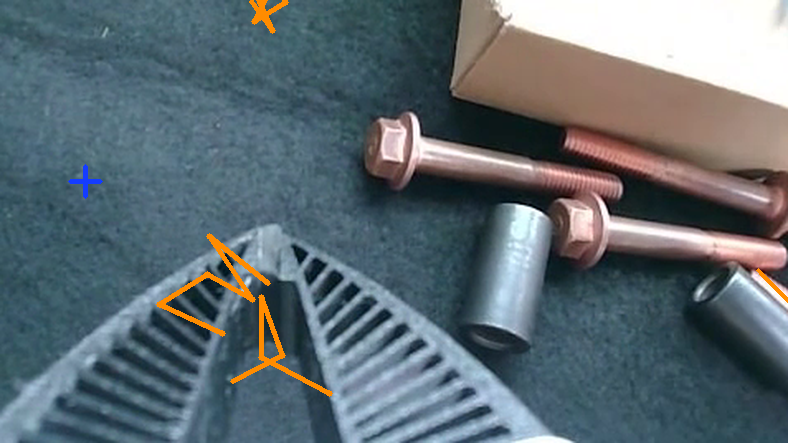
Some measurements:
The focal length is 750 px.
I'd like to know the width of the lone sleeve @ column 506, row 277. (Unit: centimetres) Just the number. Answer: 1.7
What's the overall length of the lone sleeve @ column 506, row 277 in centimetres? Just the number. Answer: 3.5
